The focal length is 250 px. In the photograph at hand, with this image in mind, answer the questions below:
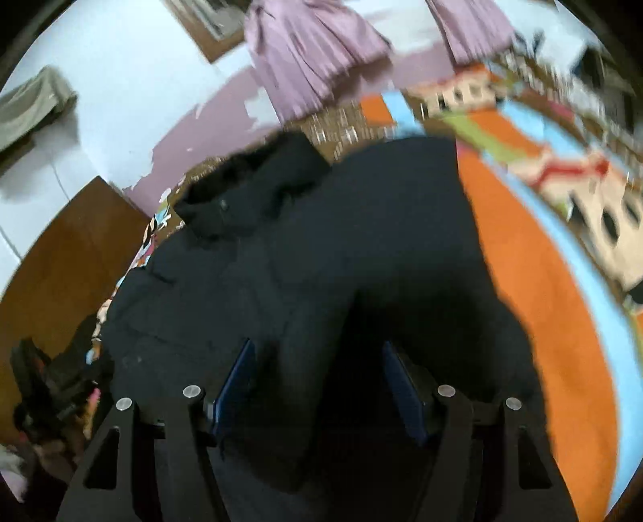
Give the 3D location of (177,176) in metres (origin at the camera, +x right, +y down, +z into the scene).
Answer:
(-0.710, -0.526, 1.023)

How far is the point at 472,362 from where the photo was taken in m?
0.10

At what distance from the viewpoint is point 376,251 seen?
16.1 centimetres

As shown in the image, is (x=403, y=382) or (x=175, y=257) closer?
(x=403, y=382)

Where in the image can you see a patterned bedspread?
[535,281]

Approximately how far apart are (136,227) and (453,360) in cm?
147.5

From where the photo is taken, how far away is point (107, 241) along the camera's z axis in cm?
87.7

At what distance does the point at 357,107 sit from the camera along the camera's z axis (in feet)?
1.98

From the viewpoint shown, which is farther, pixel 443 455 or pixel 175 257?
pixel 175 257

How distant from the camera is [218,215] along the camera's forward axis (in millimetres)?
325

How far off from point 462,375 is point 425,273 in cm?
6.2

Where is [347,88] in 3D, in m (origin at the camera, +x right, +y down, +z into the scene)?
(0.111, -0.730, 0.727)

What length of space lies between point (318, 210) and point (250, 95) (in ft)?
2.95

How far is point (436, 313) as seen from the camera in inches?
4.75

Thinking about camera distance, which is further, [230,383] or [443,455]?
[230,383]

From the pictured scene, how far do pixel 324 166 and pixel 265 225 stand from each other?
11.0cm

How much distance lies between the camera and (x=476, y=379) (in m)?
0.09

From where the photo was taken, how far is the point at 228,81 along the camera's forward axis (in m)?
0.70
